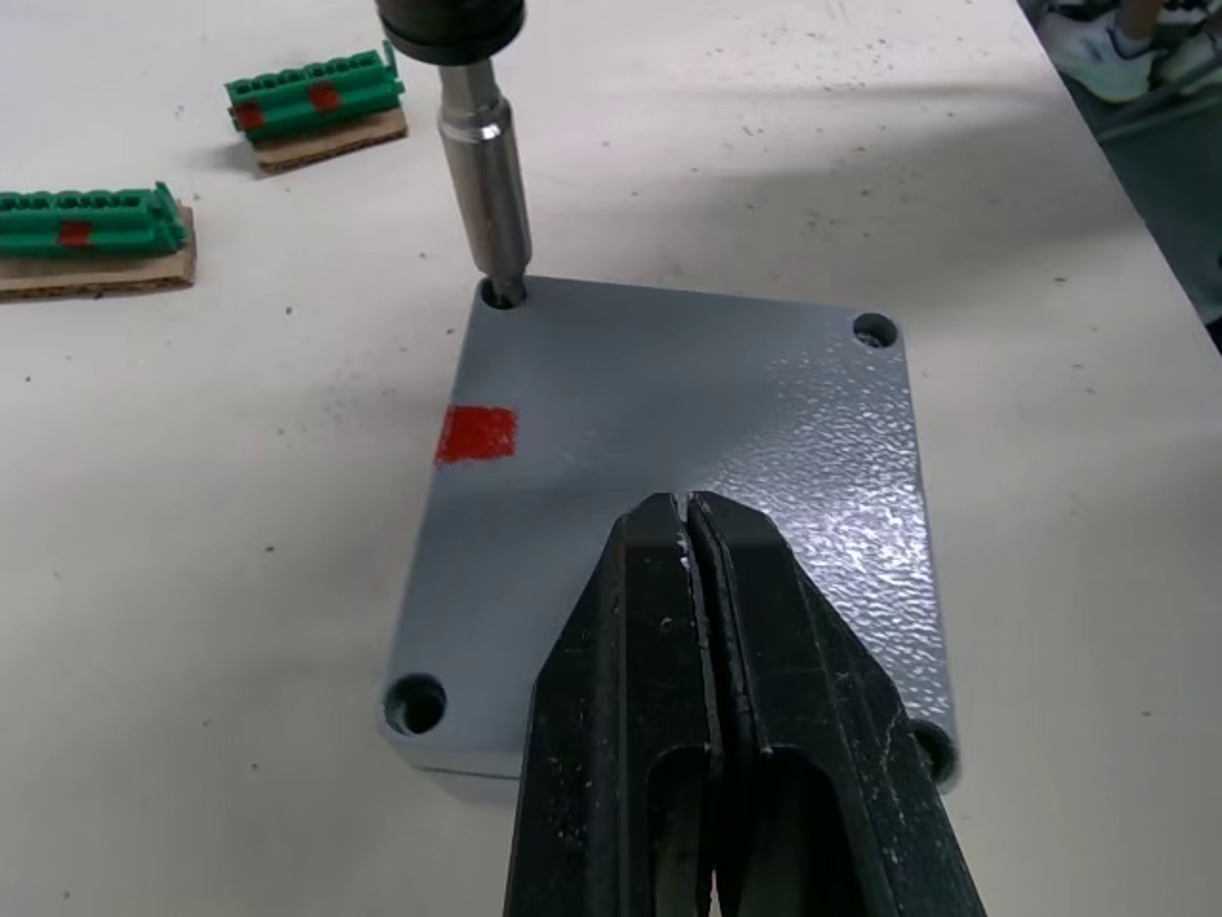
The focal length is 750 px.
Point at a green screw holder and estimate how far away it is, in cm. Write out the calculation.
Location: (287, 104)
Edge pixels: (232, 116), (395, 74)
Span in pixels = √((395 − 232)² + (116 − 74)²) = 168 px
True span ≈ 4.7 cm
Distance from the camera = focal length × true span / span in pixels = 750 × 4.7 / 168 = 21.0 cm
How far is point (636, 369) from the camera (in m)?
0.114
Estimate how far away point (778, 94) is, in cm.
25.1
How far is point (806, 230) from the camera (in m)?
0.216
